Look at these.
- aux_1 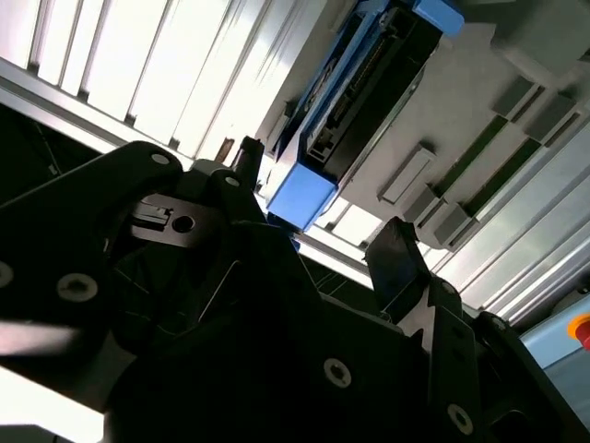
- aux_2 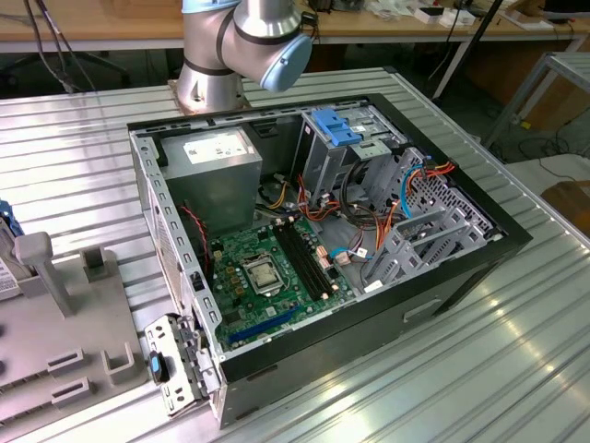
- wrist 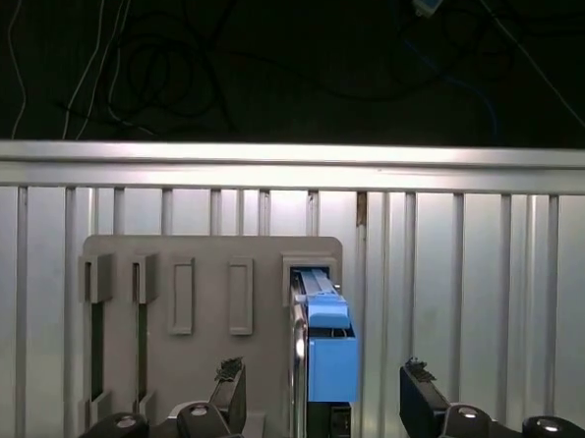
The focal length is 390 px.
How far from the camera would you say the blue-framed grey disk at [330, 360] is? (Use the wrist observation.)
159 mm
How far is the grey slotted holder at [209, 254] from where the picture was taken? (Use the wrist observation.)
307 mm
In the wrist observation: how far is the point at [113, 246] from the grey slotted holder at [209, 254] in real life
76 mm
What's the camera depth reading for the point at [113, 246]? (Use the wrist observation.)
305 mm
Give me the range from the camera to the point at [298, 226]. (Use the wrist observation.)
317 mm
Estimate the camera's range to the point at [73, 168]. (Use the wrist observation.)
316 mm
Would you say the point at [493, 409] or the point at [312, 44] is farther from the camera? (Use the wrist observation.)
the point at [312, 44]
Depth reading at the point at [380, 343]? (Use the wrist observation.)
318 mm
